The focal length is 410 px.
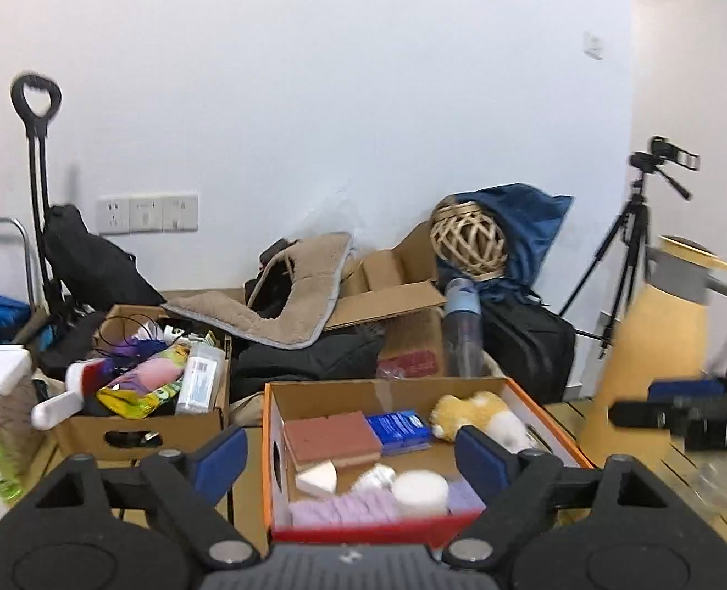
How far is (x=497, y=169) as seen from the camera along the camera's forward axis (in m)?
1.083

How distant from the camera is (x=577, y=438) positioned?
1.703ft

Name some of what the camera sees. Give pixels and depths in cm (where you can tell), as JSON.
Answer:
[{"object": "white foam round", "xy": [420, 493], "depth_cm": 36.2}, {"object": "yellow plush toy", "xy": [472, 410], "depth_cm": 49.0}, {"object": "orange-edged box", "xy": [549, 419]}, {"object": "white foam wedge", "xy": [317, 479], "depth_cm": 38.9}, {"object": "blue tissue pack", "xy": [398, 427], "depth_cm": 48.2}, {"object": "red sponge block", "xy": [332, 438], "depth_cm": 44.4}]

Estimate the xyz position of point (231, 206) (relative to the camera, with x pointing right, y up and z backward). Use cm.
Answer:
(-31.1, 21.5, -93.0)

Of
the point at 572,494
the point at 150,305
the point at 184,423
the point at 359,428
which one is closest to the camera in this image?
the point at 572,494

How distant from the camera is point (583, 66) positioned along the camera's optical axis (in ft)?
3.478

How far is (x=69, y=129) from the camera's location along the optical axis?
742 mm

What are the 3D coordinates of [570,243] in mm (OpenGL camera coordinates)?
(686, 181, -1237)

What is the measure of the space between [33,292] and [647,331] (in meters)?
1.233

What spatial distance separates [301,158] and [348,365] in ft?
1.939

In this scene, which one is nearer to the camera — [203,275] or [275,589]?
[275,589]

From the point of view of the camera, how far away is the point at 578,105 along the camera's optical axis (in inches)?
43.17

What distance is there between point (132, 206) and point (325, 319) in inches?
23.87

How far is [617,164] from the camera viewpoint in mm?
1206

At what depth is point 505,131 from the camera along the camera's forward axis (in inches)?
41.64

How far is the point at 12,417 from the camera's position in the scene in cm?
32.2

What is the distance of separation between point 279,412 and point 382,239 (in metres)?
0.654

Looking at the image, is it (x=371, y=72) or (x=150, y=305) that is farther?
(x=371, y=72)
